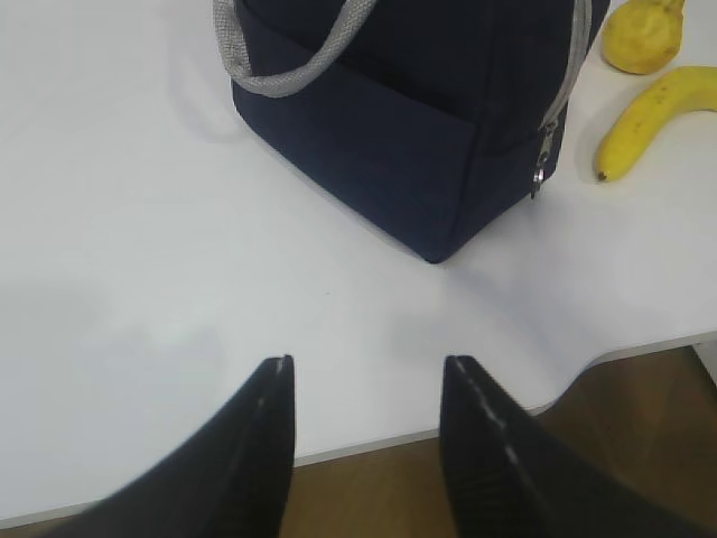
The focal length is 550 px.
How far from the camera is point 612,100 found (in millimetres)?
518

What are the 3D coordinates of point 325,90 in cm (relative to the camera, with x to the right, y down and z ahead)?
(-2.0, -9.8, 33.9)

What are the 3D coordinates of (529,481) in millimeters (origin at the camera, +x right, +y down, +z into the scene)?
(24, 33, 79)

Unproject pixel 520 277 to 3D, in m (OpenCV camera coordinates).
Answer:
(0.113, 0.019, 0.386)

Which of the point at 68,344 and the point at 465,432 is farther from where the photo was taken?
the point at 68,344

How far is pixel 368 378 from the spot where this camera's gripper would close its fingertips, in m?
0.217

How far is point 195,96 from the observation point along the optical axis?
0.482 m

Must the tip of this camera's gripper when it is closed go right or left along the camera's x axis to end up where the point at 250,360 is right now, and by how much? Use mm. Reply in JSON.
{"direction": "left", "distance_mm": 68}

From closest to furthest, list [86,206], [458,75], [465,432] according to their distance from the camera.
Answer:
1. [465,432]
2. [458,75]
3. [86,206]

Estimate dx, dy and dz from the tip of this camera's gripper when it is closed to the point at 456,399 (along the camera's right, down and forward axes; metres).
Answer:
(0.019, -0.003, 0.001)

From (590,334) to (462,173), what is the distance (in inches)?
5.53

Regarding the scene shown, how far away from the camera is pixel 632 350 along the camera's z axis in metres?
0.361

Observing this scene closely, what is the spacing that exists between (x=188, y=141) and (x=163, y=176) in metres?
0.042

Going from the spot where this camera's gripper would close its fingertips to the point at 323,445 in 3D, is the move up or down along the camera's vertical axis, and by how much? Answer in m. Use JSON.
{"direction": "down", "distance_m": 0.073}

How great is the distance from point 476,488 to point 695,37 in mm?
648

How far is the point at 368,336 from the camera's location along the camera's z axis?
350 millimetres

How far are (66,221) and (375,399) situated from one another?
0.250 metres

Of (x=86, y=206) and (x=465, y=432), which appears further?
(x=86, y=206)

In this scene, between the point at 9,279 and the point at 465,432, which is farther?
the point at 9,279

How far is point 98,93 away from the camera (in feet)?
1.563

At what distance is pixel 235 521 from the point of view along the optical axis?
0.295ft

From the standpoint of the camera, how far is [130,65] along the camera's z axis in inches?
19.79

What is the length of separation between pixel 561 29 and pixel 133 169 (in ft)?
1.031

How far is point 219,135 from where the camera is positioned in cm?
45.5

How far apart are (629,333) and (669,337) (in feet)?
0.086

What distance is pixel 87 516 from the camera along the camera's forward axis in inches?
2.76

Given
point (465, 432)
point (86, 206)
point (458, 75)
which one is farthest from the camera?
point (86, 206)
